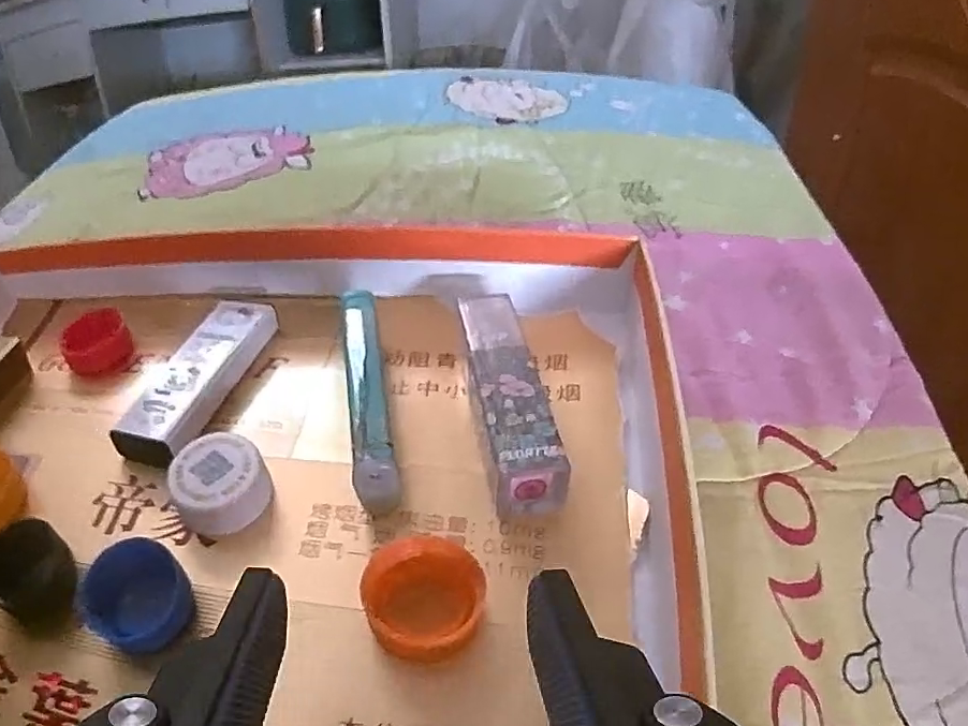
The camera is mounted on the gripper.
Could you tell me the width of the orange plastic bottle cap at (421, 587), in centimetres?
The orange plastic bottle cap at (421, 587) has a width of 3.0 cm.
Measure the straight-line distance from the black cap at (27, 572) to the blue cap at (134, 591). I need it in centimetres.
The 3D distance between the black cap at (27, 572) and the blue cap at (134, 591) comes to 3.5 cm.
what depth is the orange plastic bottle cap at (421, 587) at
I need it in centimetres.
Seen from the camera, the orange plastic bottle cap at (421, 587) lies at a depth of 16.7 cm.
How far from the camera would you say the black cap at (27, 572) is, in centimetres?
The black cap at (27, 572) is at a depth of 16.4 cm.
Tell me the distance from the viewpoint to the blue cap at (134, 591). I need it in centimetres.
Along the camera's viewing axis, the blue cap at (134, 591) is 16.6 cm out.
